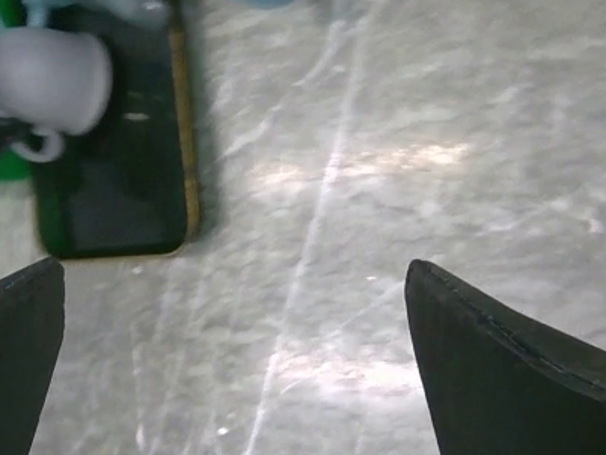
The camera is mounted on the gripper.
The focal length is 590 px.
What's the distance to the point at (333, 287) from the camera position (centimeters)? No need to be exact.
That's 40 centimeters.
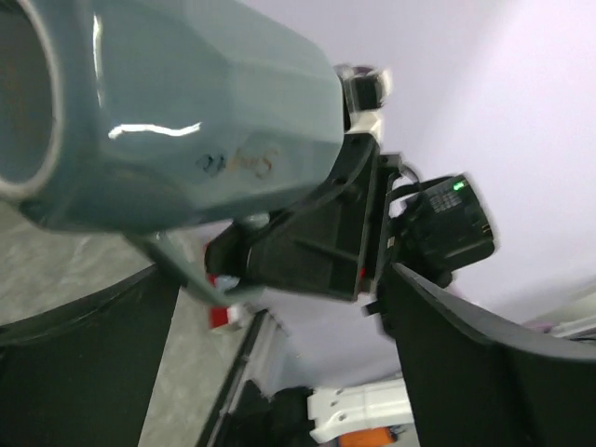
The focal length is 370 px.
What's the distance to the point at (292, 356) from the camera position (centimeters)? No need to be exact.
That's 86 centimeters.
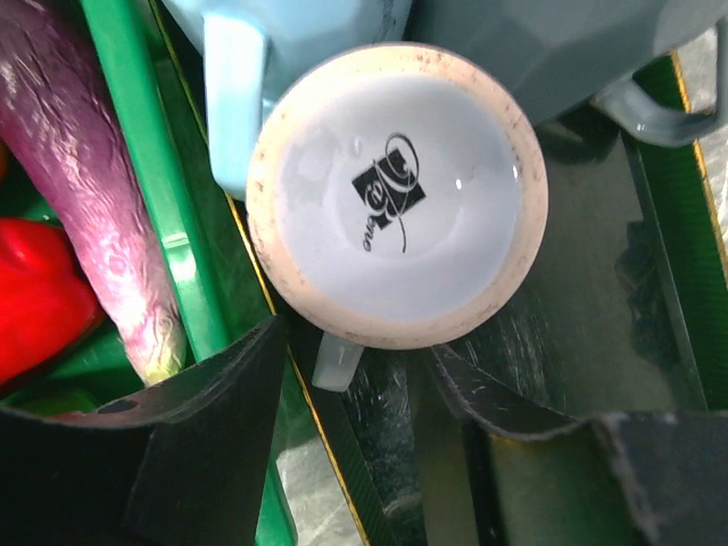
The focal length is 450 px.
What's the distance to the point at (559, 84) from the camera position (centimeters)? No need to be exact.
That's 13 centimeters.
